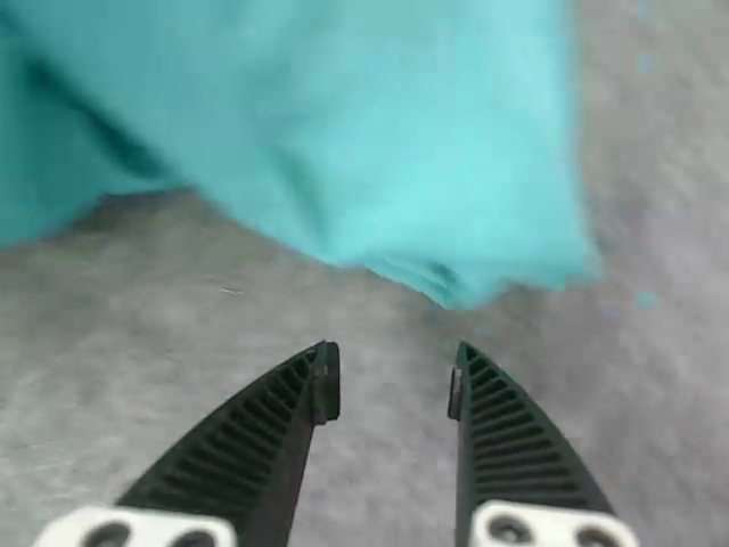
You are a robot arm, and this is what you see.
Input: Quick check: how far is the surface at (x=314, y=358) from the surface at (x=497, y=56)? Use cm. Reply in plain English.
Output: Approximately 9 cm.
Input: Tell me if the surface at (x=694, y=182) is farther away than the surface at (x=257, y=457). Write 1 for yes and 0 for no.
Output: 1
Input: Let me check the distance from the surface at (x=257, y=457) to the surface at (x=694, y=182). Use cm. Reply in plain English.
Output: Somewhere around 18 cm.
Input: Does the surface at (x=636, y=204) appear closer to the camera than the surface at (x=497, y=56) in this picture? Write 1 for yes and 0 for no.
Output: 0
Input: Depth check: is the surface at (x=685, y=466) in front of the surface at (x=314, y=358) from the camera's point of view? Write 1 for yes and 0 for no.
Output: 0
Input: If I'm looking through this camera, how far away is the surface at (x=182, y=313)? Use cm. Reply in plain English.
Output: Roughly 17 cm.
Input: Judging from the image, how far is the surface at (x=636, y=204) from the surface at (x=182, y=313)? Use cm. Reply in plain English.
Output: Estimated: 16 cm.
